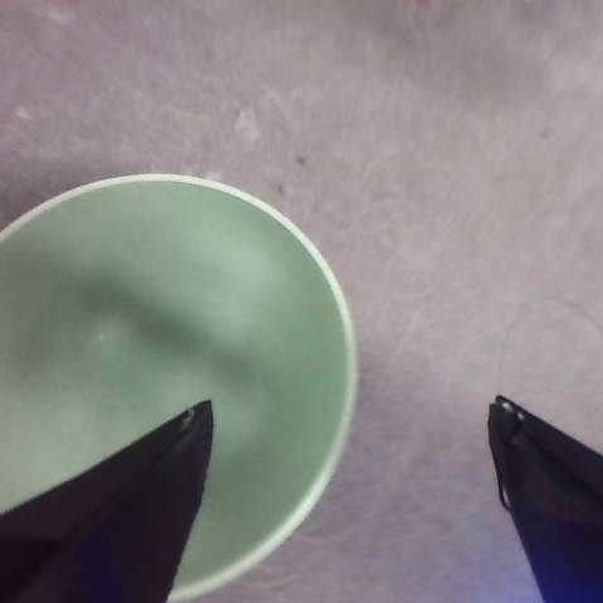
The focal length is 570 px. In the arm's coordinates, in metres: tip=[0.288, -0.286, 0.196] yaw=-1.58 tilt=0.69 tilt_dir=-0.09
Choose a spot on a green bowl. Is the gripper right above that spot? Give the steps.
Green bowl: at (131, 353)
Going straight down, the gripper lands at: (332, 464)
Gap right in the picture ≈ -0.105 m
Gap up in the picture ≈ 0.055 m
Picture right, in the arm's axes = (cos(yaw), sin(yaw)) = (cos(-1.58), sin(-1.58)) = (-0.009, -1.000)
Picture up, in the arm's axes = (-sin(yaw), cos(yaw)) = (1.000, -0.009)
Move = gap right × picture right + gap up × picture up = -0.105 × (-0.009, -1.000) + 0.055 × (1.000, -0.009) = (0.056, 0.105) m
Target = tip + move = (0.288, -0.286) + (0.056, 0.105) = (0.344, -0.181) m
Distance to move = √(0.056² + 0.105²) = 0.119 m
Lined up (within 0.02 m)? 0.119 ≥ 0.02, so no
